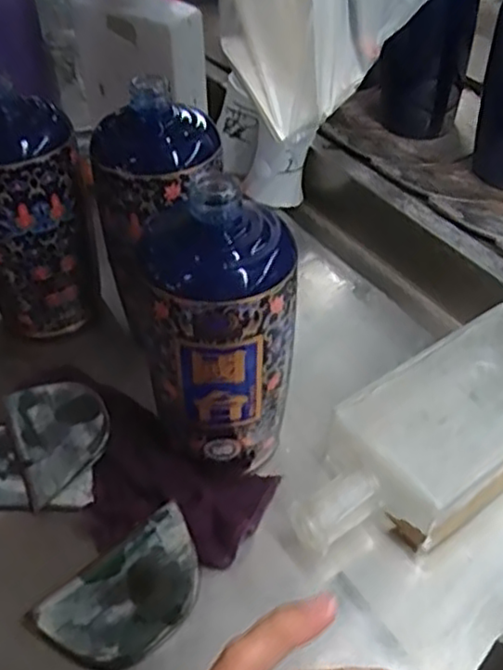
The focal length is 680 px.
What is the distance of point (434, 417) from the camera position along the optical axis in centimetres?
40.8

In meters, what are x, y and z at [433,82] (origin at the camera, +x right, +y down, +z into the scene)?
(0.176, -0.245, 0.637)

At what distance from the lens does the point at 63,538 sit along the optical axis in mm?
399

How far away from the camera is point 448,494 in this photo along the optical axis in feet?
1.24

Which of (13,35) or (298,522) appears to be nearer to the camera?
(298,522)

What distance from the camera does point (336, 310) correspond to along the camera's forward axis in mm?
547

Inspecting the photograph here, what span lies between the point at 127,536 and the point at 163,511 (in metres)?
0.02

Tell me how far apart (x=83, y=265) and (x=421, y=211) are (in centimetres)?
28.3

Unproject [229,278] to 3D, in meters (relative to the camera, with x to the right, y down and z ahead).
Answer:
(-0.011, -0.028, 0.333)

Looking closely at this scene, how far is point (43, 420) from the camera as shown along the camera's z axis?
44.1 centimetres

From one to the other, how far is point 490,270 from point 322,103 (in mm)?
182

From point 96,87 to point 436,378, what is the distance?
1.284ft

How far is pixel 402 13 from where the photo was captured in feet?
1.64

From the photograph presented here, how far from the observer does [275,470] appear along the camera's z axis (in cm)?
43.8

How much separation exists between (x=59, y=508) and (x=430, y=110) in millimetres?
495

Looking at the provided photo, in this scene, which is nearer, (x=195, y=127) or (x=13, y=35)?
(x=195, y=127)

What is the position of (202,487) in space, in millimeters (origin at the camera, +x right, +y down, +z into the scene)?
(-28, 89, 404)

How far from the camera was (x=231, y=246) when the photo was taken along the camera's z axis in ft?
1.08

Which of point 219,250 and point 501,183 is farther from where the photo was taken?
point 501,183

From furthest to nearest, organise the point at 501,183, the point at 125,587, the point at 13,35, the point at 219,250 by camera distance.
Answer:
the point at 13,35, the point at 501,183, the point at 125,587, the point at 219,250

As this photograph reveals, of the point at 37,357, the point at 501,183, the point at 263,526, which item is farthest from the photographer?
the point at 501,183

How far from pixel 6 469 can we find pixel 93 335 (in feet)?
0.43

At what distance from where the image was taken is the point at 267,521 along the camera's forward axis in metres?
0.41
